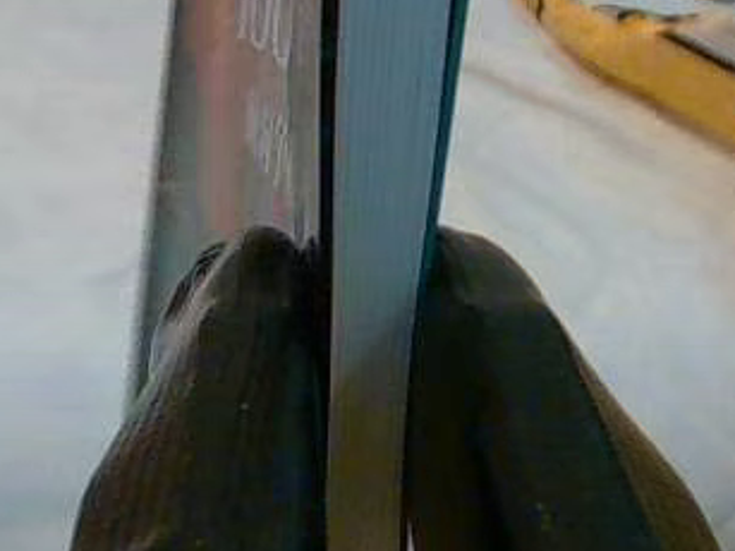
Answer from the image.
**Question:** So how much further back is the spot at column 27, row 245 than the book near column 333, row 97, then?
A. 747 millimetres B. 155 millimetres C. 340 millimetres D. 1638 millimetres
**Answer:** C.

**Question:** Tell me how far into the scene the spot at column 384, row 3 sits, measured from the camera.
A. 42 millimetres B. 71 millimetres
**Answer:** B.

**Question:** What's the camera-distance offset of the spot at column 3, row 128 beyond the spot at column 640, row 367?
A. 122 millimetres B. 386 millimetres C. 217 millimetres D. 68 millimetres
**Answer:** D.

**Question:** For this image, determine the depth of the spot at column 559, row 338.
A. 39 millimetres B. 77 millimetres
**Answer:** B.

**Question:** Which one is closer up, the spot at column 673, row 144 or the spot at column 429, row 403?
A. the spot at column 429, row 403 B. the spot at column 673, row 144
**Answer:** A.

**Question:** Say how far the spot at column 429, row 403 is from the book near column 333, row 97.
A. 26 millimetres B. 45 millimetres
**Answer:** A.

